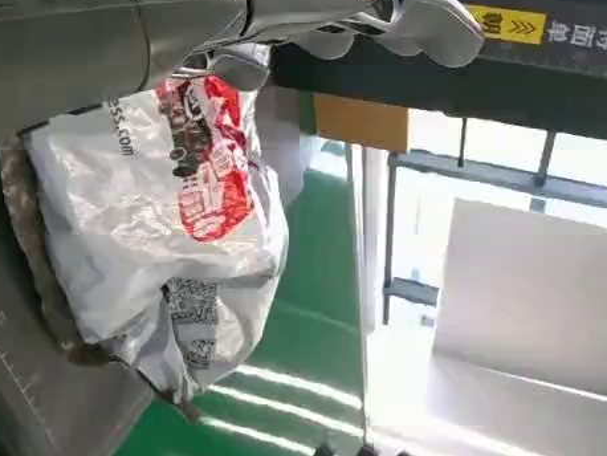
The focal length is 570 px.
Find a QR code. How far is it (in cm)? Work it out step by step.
Pixel: (192, 294)
Edge pixels: (168, 301), (216, 301)
Apparent size = 216 - 168 = 48 px
Real size ≈ 2.7 cm
Depth = focal length × real size / apparent size = 570 × 2.7 / 48 = 32.1 cm
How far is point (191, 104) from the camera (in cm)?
23.3
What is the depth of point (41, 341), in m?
0.267
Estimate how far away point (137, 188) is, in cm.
23.2
